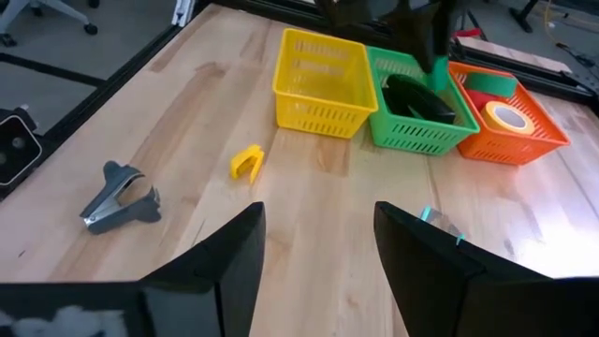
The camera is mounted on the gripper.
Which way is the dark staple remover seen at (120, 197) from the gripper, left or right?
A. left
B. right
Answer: A
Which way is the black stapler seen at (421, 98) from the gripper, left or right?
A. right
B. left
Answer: A
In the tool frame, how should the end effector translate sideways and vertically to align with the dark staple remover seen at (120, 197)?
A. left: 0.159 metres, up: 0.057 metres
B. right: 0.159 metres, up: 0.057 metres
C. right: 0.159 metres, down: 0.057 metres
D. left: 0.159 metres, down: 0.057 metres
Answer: D
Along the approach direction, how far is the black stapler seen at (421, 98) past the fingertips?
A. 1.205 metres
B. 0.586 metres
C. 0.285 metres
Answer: C
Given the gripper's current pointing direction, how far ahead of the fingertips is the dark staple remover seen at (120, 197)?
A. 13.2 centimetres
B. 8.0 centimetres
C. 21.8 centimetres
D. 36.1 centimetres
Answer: A
